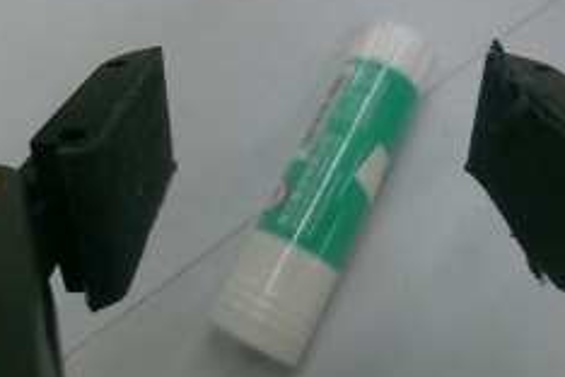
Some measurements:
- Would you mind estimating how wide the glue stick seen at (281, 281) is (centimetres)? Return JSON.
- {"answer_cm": 2.3}
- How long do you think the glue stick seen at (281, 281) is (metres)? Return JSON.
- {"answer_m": 0.095}
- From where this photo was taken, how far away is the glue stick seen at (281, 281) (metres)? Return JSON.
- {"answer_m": 0.127}
